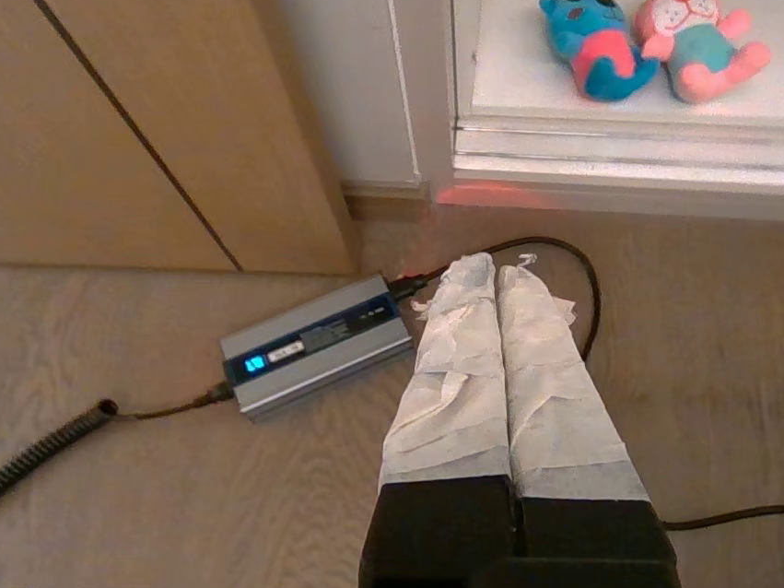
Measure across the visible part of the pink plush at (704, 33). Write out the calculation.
Actual size ≈ 11.8 cm
Edges: (661, 59), (745, 11)
Size in pixels = sqrt((745 - 661)^2 + (59 - 11)^2) = 97 px
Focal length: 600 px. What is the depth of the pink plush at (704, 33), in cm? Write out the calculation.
Depth = focal length * actual size / size in pixels = 600 * 11.8 / 97 = 73.0 cm
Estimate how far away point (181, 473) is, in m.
0.70
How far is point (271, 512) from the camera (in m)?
0.67
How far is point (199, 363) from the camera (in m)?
0.75
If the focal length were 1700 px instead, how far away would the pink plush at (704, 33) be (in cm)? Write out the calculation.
Depth = focal length * actual size / size in pixels = 1700 * 11.8 / 97 = 206.8 cm
